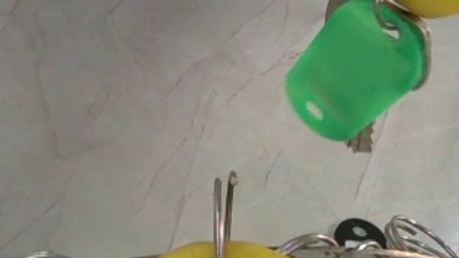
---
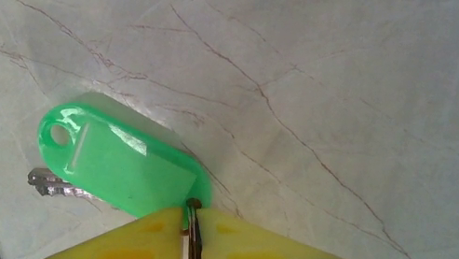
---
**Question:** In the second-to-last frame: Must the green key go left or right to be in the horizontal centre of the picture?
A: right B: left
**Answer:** B

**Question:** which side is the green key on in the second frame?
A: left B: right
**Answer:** A

